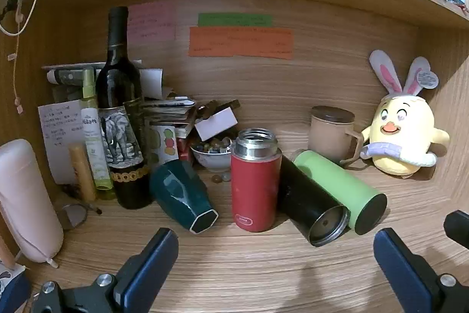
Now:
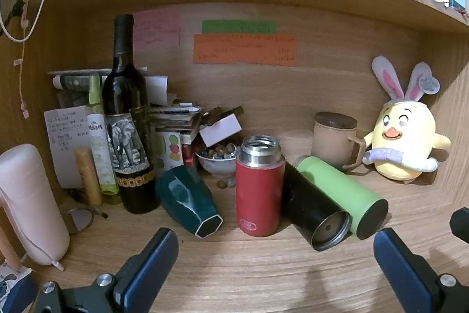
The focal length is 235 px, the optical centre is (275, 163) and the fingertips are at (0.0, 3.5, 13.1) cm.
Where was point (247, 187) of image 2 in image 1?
[242, 181]
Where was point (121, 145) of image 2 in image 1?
[115, 139]
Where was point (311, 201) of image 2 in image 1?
[308, 196]
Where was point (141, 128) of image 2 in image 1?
[135, 122]
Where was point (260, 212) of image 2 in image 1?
[256, 207]
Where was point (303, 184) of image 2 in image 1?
[300, 178]
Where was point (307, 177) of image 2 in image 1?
[304, 172]
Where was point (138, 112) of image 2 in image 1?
[132, 106]
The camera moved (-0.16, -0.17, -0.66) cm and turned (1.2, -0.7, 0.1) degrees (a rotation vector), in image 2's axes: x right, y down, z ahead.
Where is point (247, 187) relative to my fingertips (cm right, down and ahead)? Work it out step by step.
Same point in image 1: (242, 181)
Lens distortion: small
With the camera's turn undone = (242, 181) rotated by (-1.2, 0.7, -0.1) degrees = (245, 186)
Shift in x = 245 - 247 = -2 px, too small to triangulate
Estimated depth ~ 28.1 cm
Right of the camera ~ -3.5 cm
Down from the camera ~ 2.8 cm
From the fingertips = (right, down, depth) - fingertips = (-3.5, 2.8, 28.1) - (0.0, 3.5, 13.1) = (-3.5, -0.7, 15.0) cm
Between the fingers? no
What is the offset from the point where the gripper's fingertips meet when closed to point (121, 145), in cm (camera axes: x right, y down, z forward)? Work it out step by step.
Same point in image 1: (115, 139)
Lens distortion: too large to triangulate
Estimated depth ~ 27.2 cm
Right of the camera ~ -21.3 cm
Down from the camera ~ -2.5 cm
From the fingertips = (right, down, depth) - fingertips = (-21.3, -2.5, 27.2) - (0.0, 3.5, 13.1) = (-21.3, -6.0, 14.1) cm
Between the fingers? no
